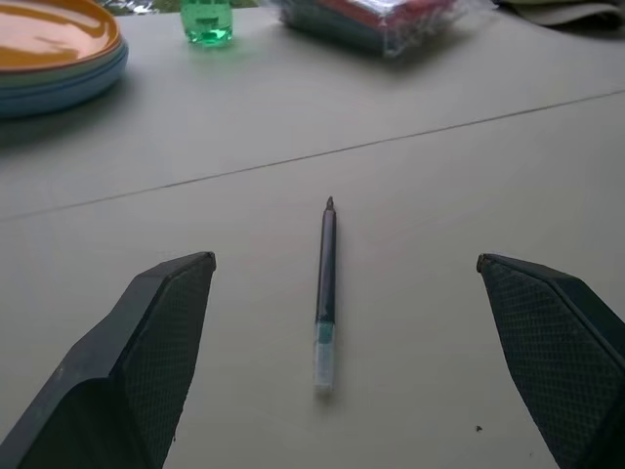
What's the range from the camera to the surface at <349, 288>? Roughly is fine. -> roughly 20 cm
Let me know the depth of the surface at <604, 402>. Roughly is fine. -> roughly 6 cm
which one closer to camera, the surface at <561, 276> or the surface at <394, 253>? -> the surface at <561, 276>
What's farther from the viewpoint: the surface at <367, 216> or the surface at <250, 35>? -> the surface at <250, 35>
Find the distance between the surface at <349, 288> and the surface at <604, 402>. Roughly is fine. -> roughly 14 cm
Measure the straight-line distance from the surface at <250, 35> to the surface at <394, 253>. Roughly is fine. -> roughly 37 cm
